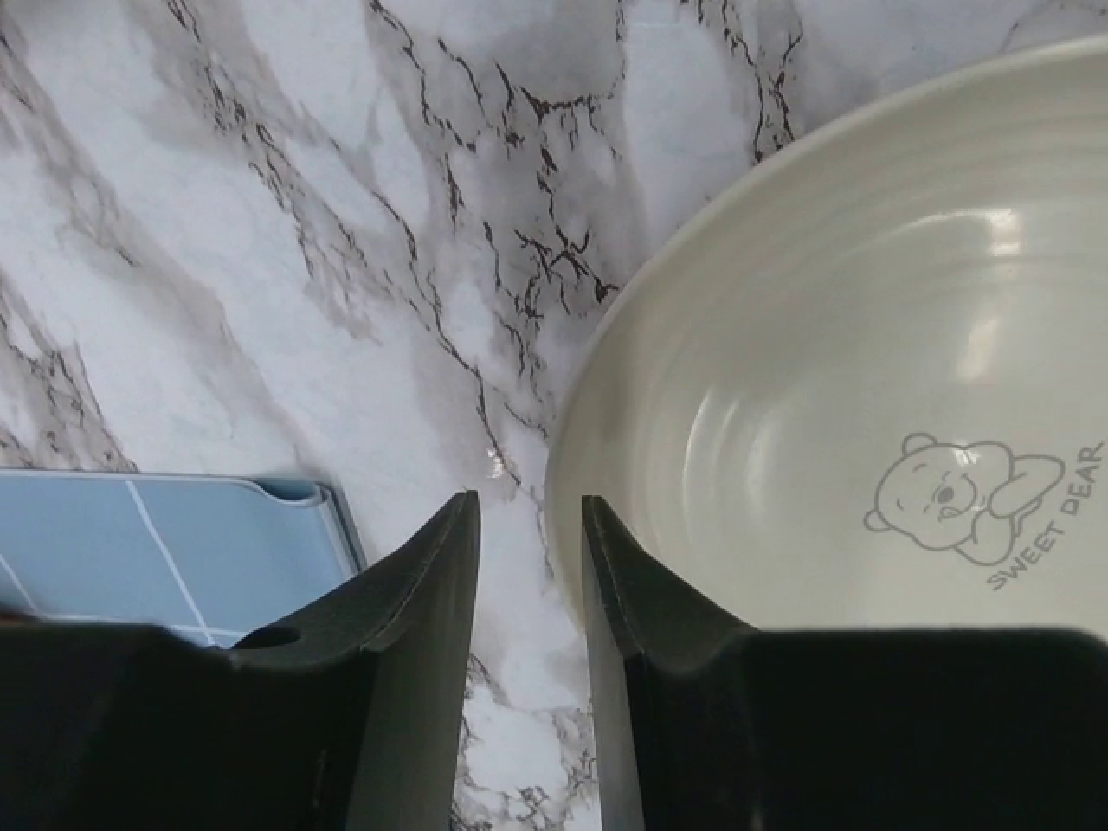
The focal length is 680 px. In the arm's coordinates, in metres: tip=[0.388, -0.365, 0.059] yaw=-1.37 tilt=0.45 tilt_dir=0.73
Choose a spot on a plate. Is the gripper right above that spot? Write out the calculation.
Plate: pixel (837, 407)
Spot straight below the gripper: (558, 450)
Gap right in the image ≈ 0.065 m
Gap up in the image ≈ 0.015 m
Image right, in the arm's axes = (cos(yaw), sin(yaw)) = (cos(-1.37), sin(-1.37)) = (0.199, -0.980)
Image up, in the arm's axes = (-sin(yaw), cos(yaw)) = (0.980, 0.199)
Move = gap right × image right + gap up × image up = 0.065 × (0.199, -0.980) + 0.015 × (0.980, 0.199) = (0.028, -0.061) m
Target = tip + move = (0.388, -0.365) + (0.028, -0.061) = (0.416, -0.426) m
Length of the move = √(0.028² + (-0.061)²) = 0.067 m
Lined up (within 0.02 m)? 0.067 ≥ 0.02, so no
